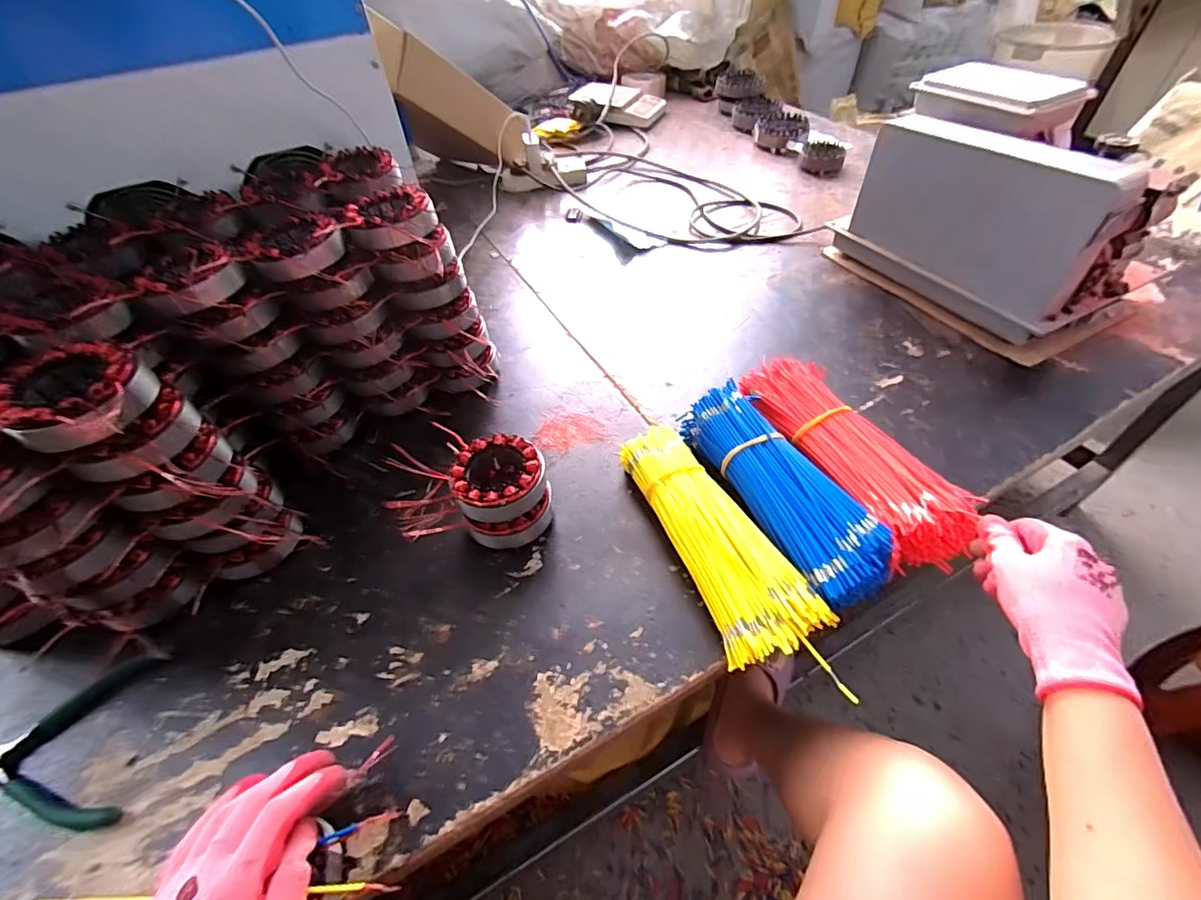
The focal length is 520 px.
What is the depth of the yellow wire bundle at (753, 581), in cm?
47.9
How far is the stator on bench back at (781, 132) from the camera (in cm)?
114.9
